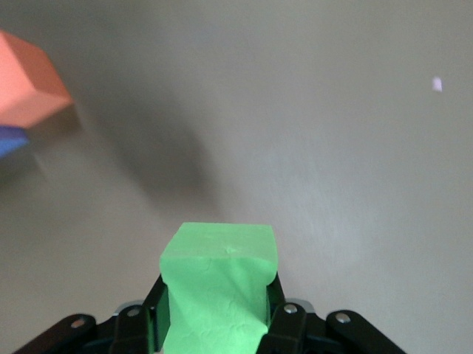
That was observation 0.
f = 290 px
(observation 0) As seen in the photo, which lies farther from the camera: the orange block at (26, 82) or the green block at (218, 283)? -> the orange block
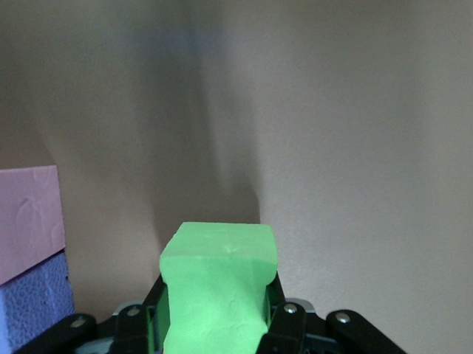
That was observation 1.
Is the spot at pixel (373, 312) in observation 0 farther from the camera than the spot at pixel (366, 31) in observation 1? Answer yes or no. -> yes
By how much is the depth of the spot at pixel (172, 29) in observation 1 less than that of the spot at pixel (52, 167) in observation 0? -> 12.0 cm
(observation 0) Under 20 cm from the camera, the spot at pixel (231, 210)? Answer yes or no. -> no
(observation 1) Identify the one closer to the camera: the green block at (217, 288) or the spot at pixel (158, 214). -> the green block at (217, 288)
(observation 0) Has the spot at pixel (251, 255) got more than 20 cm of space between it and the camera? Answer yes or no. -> no
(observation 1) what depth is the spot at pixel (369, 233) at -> ~21.8 cm
